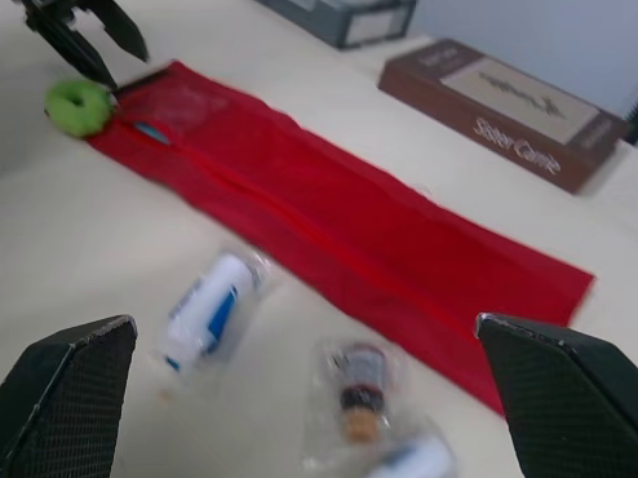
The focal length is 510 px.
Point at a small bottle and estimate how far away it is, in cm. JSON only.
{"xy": [363, 371], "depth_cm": 32.1}
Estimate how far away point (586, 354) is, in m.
0.07
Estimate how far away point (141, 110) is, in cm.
48.8
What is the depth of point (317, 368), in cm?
33.6
